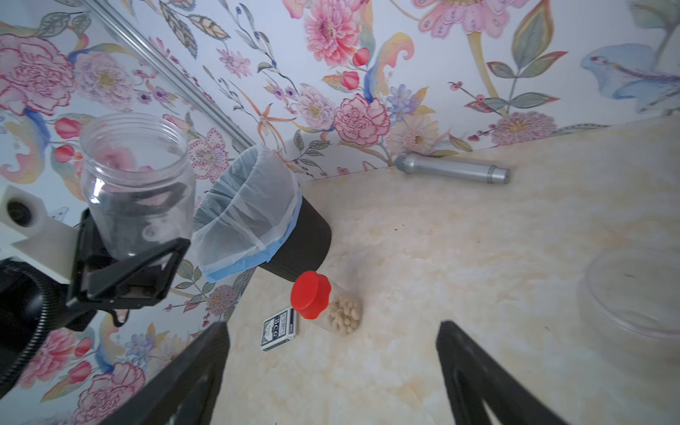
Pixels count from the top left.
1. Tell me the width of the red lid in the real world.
approx. 2.7 inches
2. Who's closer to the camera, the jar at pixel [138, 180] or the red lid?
the jar
